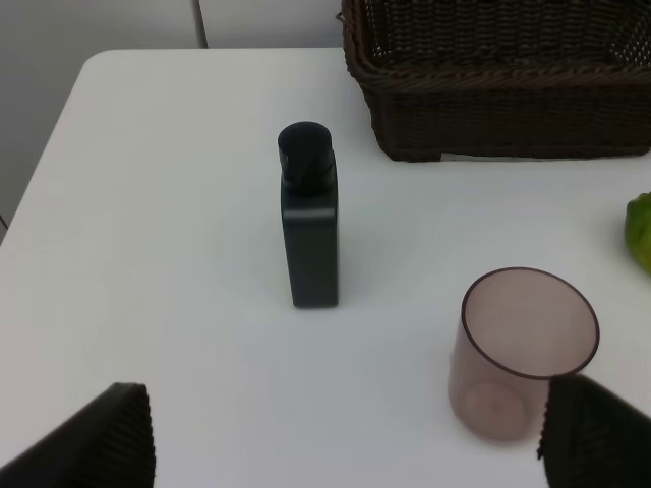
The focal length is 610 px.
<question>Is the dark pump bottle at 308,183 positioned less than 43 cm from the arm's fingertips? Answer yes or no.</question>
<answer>yes</answer>
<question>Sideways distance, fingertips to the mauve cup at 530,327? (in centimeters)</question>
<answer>Roughly 11.1 cm to the right.</answer>
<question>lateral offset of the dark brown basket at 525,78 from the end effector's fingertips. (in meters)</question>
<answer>Around 0.137 m to the right.</answer>
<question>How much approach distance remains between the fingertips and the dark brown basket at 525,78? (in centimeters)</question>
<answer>The dark brown basket at 525,78: 35.2 cm.</answer>
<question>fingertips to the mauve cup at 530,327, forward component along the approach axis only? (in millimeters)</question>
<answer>The mauve cup at 530,327: 202 mm.</answer>
